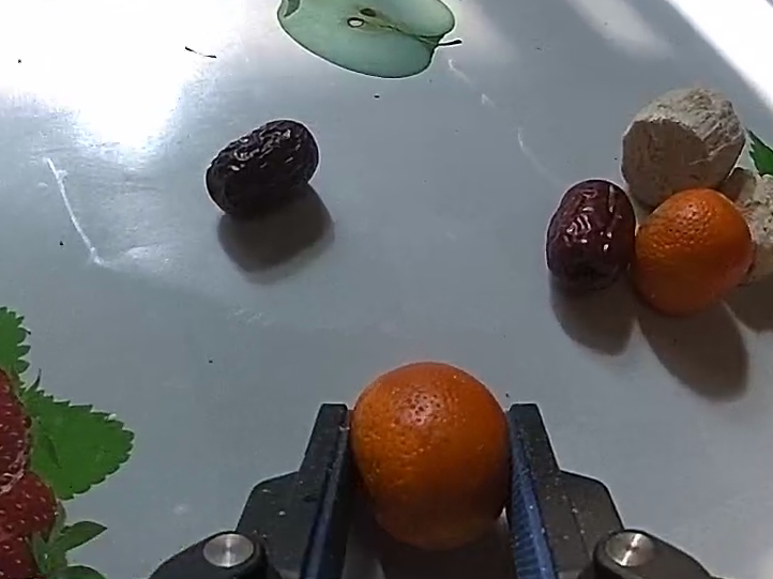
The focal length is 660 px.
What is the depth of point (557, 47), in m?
0.22
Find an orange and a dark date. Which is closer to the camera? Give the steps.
Orange: at (430, 454), depth ≈ 9.9 cm
Dark date: at (262, 181), depth ≈ 14.2 cm
Comparison: 9.9 < 14.2
Answer: orange
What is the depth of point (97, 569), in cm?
10.0
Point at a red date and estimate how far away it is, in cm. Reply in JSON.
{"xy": [586, 234], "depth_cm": 14.7}
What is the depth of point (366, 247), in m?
0.15
